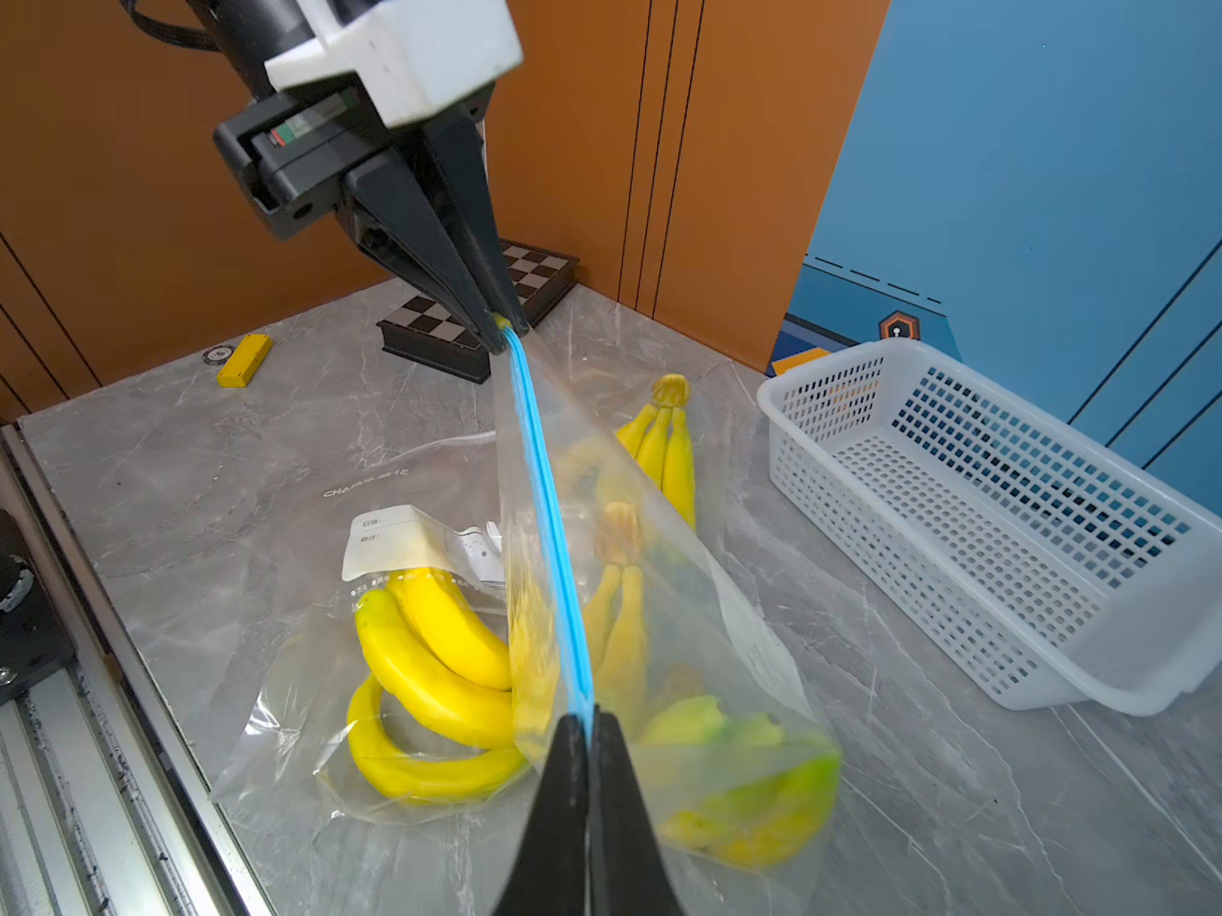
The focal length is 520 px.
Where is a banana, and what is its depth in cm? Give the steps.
Pixel: (464, 710)
Edge pixels: (356, 616), (510, 746)
Span in the image = sqrt((510 - 356)^2 + (746 - 616)^2) = 202 px
Real span: about 12.6 cm
Depth = focal length * real span / span in the image = 520 * 12.6 / 202 = 32.4 cm
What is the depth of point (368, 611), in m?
0.341
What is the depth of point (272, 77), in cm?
16.5
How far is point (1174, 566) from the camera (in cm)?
45.1
